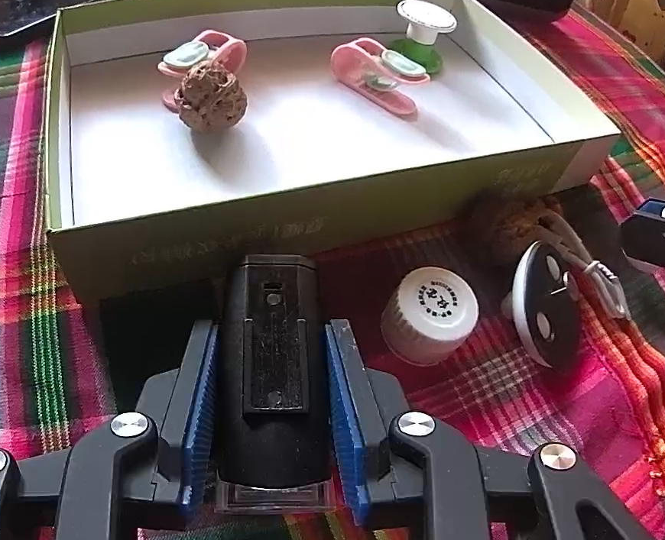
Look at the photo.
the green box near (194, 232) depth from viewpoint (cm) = 13
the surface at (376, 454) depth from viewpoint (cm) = 8
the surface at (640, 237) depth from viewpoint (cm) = 16
